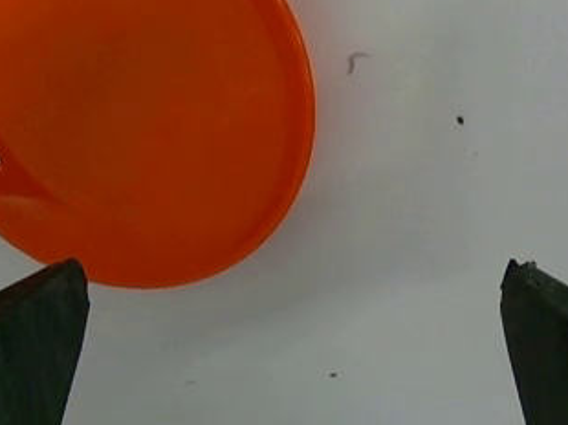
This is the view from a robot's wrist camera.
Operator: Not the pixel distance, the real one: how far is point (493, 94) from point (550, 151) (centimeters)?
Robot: roughly 3 centimeters
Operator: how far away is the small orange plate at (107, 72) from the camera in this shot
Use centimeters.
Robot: roughly 26 centimeters
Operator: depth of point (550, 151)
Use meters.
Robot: roughly 0.24 meters
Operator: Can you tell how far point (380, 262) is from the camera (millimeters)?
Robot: roughly 275 millimeters
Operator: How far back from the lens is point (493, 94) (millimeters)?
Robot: roughly 237 millimeters
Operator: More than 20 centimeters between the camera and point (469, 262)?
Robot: yes
